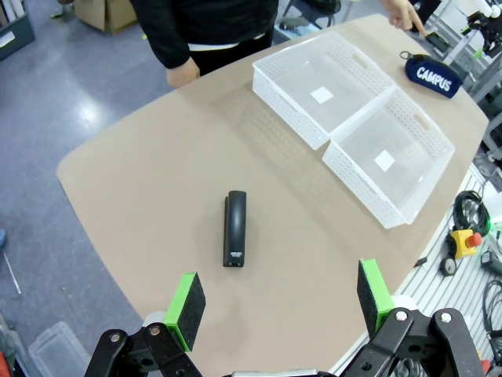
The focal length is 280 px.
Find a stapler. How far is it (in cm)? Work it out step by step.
Pixel: (234, 230)
Endpoints: (233, 266), (235, 191)
Apparent span = sqrt((235 - 233)^2 + (266 - 191)^2) = 75 px
Actual span: about 11.5 cm
Depth = focal length * actual span / apparent span = 280 * 11.5 / 75 = 42.9 cm
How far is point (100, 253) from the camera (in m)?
0.415
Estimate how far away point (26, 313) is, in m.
1.025
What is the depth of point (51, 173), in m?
1.342
